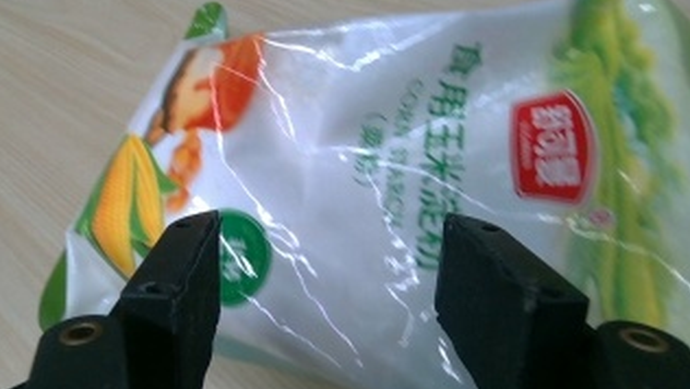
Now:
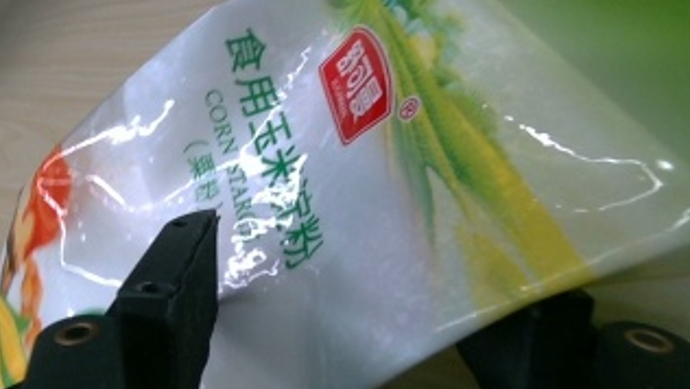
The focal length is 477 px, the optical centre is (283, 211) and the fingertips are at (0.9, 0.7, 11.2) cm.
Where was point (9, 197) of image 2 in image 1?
[67, 43]
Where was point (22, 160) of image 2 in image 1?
[85, 8]
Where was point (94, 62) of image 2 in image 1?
out of view
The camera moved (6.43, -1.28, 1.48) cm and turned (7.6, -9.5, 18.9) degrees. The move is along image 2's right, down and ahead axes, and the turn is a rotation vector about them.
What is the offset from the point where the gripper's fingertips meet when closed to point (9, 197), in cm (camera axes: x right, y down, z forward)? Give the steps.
In image 1: (67, 43)
Lens distortion: small
Without the rotation = (67, 43) rotated by (-7.6, 9.5, -18.9) degrees = (131, 177)
Shift in x = 131 − 9 = 122 px
Pixels from centre = 131 − 283 = -152 px
Depth = (focal length × move right − pixels from centre × move ahead) ÷ shift = (477 × 6.43 − (-152) × 1.48) ÷ 122 = (3067.11 − (-224.96)) ÷ 122 = 3292.07 ÷ 122 = 27.0 cm
Right of the camera = (x − centre x) × depth ÷ focal length = (9 − 283) × 27.0 ÷ 477 = -15.5 cm
Down from the camera = (y − centre y) × depth ÷ focal length = (197 − 211) × 27.0 ÷ 477 = -0.8 cm
From the fingertips = (right, down, depth) − fingertips = (-15.5, -0.8, 27.0) − (0.9, 0.7, 11.2) = (-16.4, -1.5, 15.8) cm
Between the fingers? no
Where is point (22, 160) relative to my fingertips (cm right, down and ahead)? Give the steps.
In image 1: (85, 8)
Lens distortion: small
Without the rotation = (85, 8) rotated by (-7.6, 9.5, -18.9) degrees = (138, 142)
Shift in x = 138 − 22 = 116 px
Pixels from centre = 138 − 283 = -145 px
Depth = (focal length × move right − pixels from centre × move ahead) ÷ shift = (477 × 6.43 − (-145) × 1.48) ÷ 116 = (3067.11 − (-214.6)) ÷ 116 = 3281.71 ÷ 116 = 28.3 cm
Right of the camera = (x − centre x) × depth ÷ focal length = (22 − 283) × 28.3 ÷ 477 = -15.5 cm
Down from the camera = (y − centre y) × depth ÷ focal length = (160 − 211) × 28.3 ÷ 477 = -3.0 cm
From the fingertips = (right, down, depth) − fingertips = (-15.5, -3.0, 28.3) − (0.9, 0.7, 11.2) = (-16.4, -3.7, 17.1) cm
Between the fingers? no
